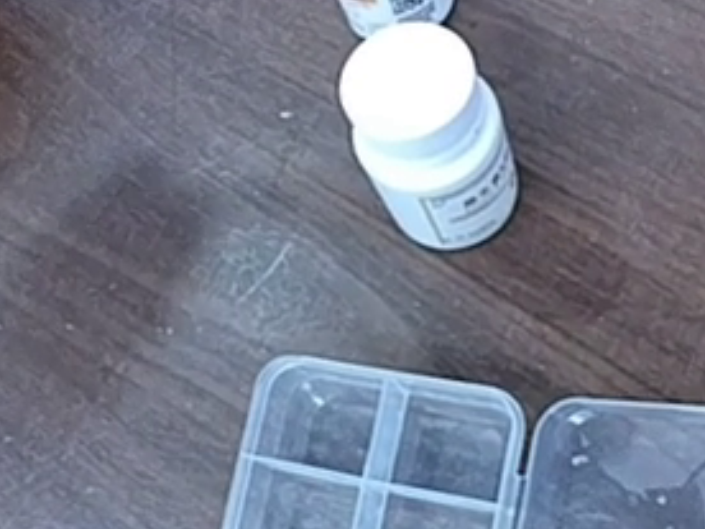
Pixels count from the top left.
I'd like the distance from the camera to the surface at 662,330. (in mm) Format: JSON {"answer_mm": 201}
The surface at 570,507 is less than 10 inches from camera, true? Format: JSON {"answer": true}
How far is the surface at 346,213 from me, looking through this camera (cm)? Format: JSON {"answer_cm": 23.7}
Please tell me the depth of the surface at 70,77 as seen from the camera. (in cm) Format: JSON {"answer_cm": 28.9}
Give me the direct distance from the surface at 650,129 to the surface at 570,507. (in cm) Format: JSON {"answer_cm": 10.2}
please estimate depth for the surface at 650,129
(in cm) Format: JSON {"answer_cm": 22.1}
